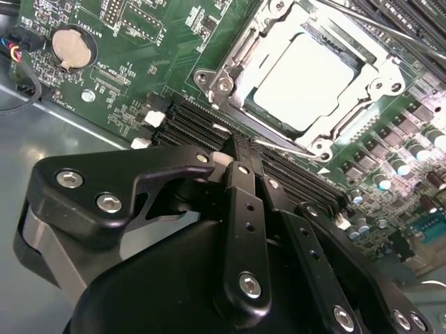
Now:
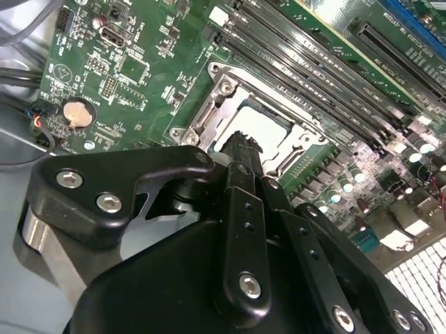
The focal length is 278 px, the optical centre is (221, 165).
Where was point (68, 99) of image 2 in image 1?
[59, 28]
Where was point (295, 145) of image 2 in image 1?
[360, 95]
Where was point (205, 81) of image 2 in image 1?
[247, 0]
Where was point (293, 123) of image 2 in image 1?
[364, 62]
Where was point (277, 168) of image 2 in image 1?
[333, 129]
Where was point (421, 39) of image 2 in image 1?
out of view
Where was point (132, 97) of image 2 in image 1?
[145, 25]
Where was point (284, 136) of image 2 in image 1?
[349, 80]
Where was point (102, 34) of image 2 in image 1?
out of view
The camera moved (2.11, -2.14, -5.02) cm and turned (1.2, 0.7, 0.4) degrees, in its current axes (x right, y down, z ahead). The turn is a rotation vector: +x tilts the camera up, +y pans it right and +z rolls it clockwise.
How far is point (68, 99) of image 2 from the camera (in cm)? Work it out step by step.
Match in image 1: (59, 28)
Lens distortion: small
Without the rotation = (59, 28) rotated by (-1.2, -0.7, -0.4) degrees = (55, 35)
Parallax in y = 35 - 99 = -64 px
Pixels from centre = 35 - 165 = -130 px
Depth = (focal length * move down - pixels from centre * move ahead) / parallax = (278 * (-2.14) - (-130) * (-5.02)) / (-64) = (-594.92 - 652.6) / (-64) = -1247.52 / (-64) = 19.5 cm
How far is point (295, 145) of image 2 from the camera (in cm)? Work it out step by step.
Match in image 1: (360, 95)
Lens distortion: small
Without the rotation = (360, 95) rotated by (-1.2, -0.7, -0.4) degrees = (355, 101)
Parallax in x = 355 - 295 = 60 px
Pixels from centre = 355 - 221 = 134 px
Depth = (focal length * move right - pixels from centre * move ahead) / parallax = (278 * 2.11 - 134 * (-5.02)) / 60 = (586.58 - (-672.68)) / 60 = 1259.26 / 60 = 21.0 cm
